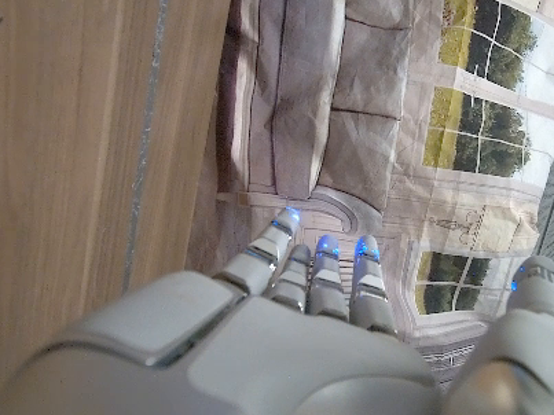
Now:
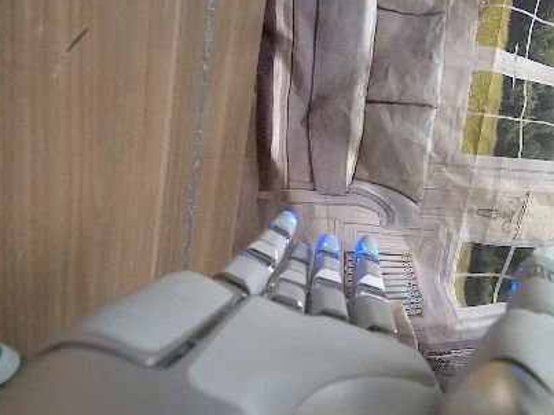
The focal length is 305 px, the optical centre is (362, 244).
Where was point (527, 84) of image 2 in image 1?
[485, 103]
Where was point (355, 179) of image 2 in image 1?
[319, 185]
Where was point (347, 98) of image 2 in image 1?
[312, 104]
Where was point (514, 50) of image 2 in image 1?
[474, 70]
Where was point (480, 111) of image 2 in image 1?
[441, 126]
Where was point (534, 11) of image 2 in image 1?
[492, 36]
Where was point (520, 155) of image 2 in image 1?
[477, 171]
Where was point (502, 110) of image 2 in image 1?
[462, 127]
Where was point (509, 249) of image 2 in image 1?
[466, 259]
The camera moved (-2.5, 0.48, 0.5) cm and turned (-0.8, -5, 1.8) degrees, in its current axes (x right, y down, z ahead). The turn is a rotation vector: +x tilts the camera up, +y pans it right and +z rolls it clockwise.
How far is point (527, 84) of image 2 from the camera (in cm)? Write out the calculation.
Same point in image 1: (485, 103)
Lens distortion: small, but non-square pixels can throw off triangulation
Depth ≈ 63.8 cm
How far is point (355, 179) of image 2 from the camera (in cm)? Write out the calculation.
Same point in image 1: (319, 185)
Lens distortion: small
Corrected for the turn = (319, 185) rotated by (0.8, 5, -1.8) degrees = (344, 182)
Shift in x = 344 - 355 = -11 px
Pixels from centre = 344 - 362 = -18 px
Depth = (focal length * move right - pixels from centre * move ahead) / shift = (305 * (-2.5) - (-18) * 0.5) / (-11) = (-762.5 - (-9)) / (-11) = -753.5 / (-11) = 68.5 cm
